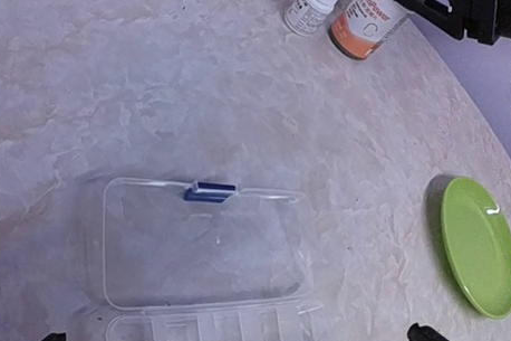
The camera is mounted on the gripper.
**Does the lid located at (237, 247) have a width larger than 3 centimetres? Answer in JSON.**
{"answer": true}

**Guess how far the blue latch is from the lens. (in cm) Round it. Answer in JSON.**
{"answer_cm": 22}

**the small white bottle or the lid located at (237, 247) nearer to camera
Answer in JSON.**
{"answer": "lid"}

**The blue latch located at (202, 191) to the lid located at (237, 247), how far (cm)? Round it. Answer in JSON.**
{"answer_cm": 4}

